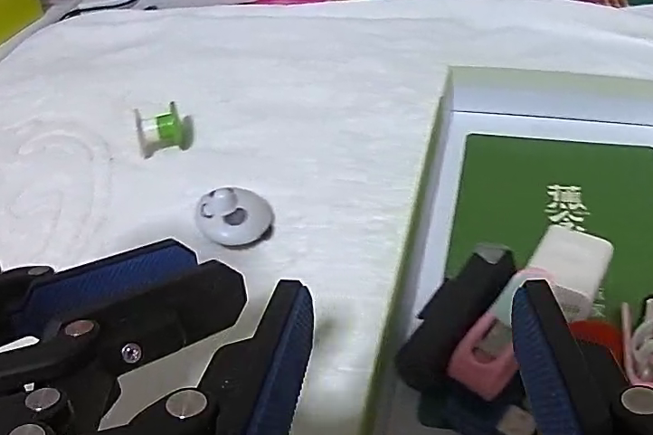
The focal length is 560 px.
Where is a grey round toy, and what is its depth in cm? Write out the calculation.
Location: (232, 216)
Endpoints: (195, 218), (274, 218)
Size in pixels = 274 - 195 = 79 px
True size ≈ 4.2 cm
Distance from the camera = focal length * true size / size in pixels = 560 * 4.2 / 79 = 29.8 cm
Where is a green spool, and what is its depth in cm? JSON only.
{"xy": [165, 128], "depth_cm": 35.0}
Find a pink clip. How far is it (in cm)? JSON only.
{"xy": [478, 359], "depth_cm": 18.4}
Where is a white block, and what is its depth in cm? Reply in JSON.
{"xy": [574, 264], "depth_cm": 22.6}
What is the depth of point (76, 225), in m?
0.30
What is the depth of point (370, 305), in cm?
24.8
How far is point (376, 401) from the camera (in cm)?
18.9
